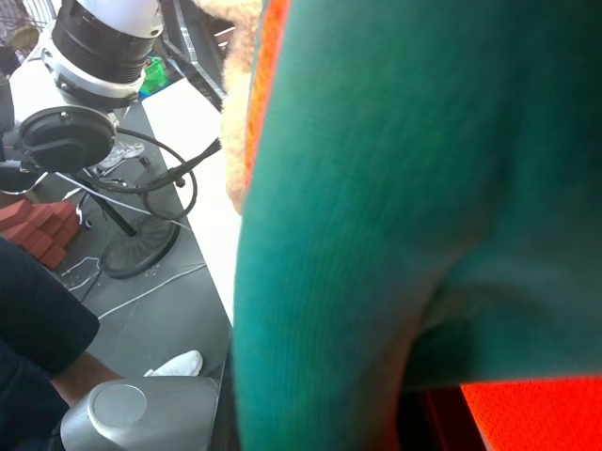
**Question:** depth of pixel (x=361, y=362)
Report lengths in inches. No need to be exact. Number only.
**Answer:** 2

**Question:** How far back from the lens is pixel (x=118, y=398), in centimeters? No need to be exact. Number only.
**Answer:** 37

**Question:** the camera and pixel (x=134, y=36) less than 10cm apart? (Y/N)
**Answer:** N

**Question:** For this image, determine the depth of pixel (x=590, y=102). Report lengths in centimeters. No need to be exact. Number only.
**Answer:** 5

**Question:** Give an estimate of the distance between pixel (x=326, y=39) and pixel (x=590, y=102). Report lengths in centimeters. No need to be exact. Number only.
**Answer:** 3

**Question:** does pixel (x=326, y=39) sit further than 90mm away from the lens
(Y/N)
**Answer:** N

